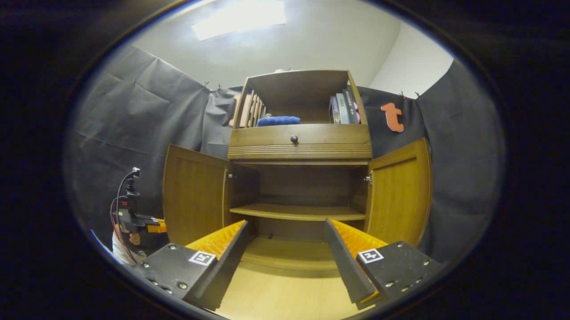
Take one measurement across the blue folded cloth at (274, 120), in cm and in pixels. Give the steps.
True size ~ 18.2 cm
Opposite edges: (257, 122), (300, 119)
Apparent size = sqrt((300 - 257)**2 + (122 - 119)**2) = 43 px
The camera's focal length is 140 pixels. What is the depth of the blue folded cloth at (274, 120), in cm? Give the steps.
Distance from the camera = focal length * true size / apparent size = 140 * 18.2 / 43 = 59.3 cm
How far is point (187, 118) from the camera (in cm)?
74.2
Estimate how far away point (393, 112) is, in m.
0.839
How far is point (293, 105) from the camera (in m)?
1.001
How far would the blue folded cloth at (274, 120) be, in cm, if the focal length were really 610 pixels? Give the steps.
Distance from the camera = focal length * true size / apparent size = 610 * 18.2 / 43 = 258.2 cm
